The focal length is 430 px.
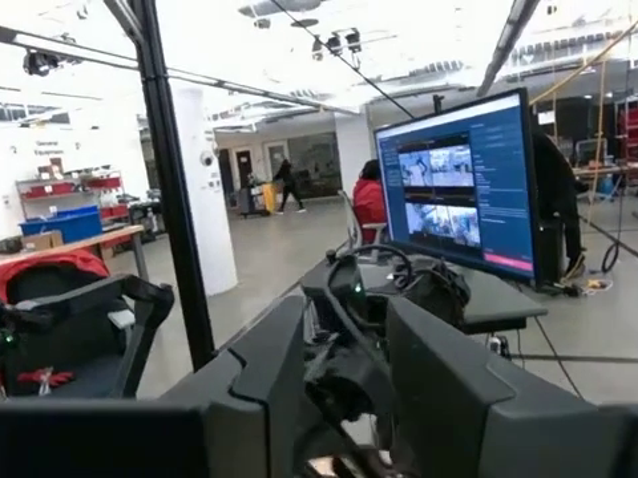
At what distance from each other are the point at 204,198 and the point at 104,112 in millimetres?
2236

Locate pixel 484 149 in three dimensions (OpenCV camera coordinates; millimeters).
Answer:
(378, -205, 998)

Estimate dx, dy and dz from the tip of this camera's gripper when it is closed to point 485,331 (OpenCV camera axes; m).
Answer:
(0.427, 0.222, 1.024)

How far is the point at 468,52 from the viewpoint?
5163 millimetres

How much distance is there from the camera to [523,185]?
0.916 m

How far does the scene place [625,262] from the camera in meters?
4.293

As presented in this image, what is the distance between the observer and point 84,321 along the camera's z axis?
202.5 cm

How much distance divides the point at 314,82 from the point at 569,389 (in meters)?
4.261

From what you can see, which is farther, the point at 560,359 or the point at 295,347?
the point at 560,359

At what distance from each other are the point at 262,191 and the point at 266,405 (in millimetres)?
5777

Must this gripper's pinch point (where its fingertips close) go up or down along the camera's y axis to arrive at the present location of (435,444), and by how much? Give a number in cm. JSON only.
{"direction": "down", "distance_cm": 1.8}

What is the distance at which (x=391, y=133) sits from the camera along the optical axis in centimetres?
139.0

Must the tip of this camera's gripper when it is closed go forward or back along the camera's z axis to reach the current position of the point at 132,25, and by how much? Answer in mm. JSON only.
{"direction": "forward", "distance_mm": 517}

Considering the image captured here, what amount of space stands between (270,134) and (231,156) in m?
0.594

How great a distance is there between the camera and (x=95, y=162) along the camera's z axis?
17.842ft

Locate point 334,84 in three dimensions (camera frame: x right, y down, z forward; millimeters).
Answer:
(187, -1940, 5405)

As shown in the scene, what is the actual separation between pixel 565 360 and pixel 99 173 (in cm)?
540.4

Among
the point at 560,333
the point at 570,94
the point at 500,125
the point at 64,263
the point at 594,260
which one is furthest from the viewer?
the point at 570,94

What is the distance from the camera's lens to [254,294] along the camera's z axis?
4.425 m

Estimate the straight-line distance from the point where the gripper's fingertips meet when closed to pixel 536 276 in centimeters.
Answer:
95.4

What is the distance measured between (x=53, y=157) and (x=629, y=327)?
6079 millimetres

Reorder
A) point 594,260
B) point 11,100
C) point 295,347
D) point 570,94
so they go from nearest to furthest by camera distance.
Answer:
point 295,347 → point 594,260 → point 11,100 → point 570,94

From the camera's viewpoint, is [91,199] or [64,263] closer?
[64,263]

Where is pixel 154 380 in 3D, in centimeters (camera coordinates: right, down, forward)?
(-115.3, 99.3, 297.5)

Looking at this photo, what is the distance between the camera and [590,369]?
8.560ft

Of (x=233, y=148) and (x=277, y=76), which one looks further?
(x=233, y=148)

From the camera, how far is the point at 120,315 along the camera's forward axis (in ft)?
6.740
